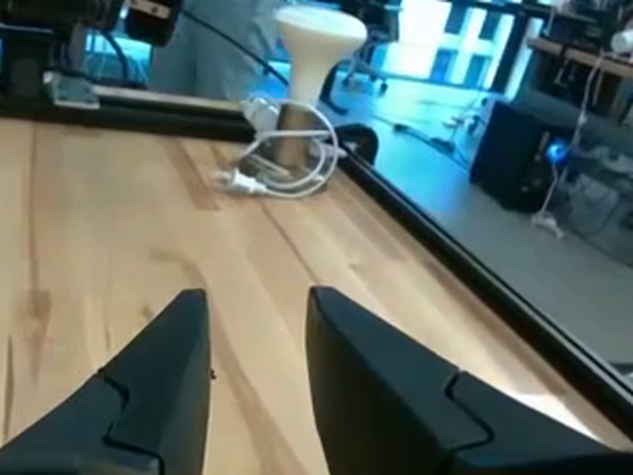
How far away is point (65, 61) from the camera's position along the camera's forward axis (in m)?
0.694

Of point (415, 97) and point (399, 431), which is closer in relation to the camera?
point (399, 431)

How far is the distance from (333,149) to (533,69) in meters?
3.479

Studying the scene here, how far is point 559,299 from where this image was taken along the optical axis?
112.55 inches

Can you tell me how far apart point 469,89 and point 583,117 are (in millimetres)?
1471

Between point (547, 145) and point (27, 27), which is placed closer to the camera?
point (27, 27)

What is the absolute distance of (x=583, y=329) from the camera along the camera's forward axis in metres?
2.670

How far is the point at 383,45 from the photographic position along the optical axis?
16.241 ft

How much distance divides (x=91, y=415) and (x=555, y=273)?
126.47 inches

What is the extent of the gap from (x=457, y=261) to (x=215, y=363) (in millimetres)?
280

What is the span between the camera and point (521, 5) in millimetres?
4736

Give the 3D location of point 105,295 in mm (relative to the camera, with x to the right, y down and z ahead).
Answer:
(-138, 38, 413)

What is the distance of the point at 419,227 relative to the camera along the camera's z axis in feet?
2.110

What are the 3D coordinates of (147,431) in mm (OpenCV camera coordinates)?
(-16, 18, 61)

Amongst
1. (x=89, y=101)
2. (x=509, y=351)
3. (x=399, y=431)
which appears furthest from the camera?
(x=89, y=101)

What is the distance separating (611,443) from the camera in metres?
0.422

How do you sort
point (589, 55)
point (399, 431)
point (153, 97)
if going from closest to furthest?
point (399, 431) → point (153, 97) → point (589, 55)

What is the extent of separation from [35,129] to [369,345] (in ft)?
2.159

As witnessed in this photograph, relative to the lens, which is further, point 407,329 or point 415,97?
point 415,97

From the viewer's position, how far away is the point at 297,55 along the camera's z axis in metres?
0.631

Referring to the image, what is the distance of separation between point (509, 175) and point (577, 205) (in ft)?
1.271

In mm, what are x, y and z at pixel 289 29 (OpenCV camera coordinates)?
(-27, -196, 613)

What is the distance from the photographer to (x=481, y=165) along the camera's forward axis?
3.859m
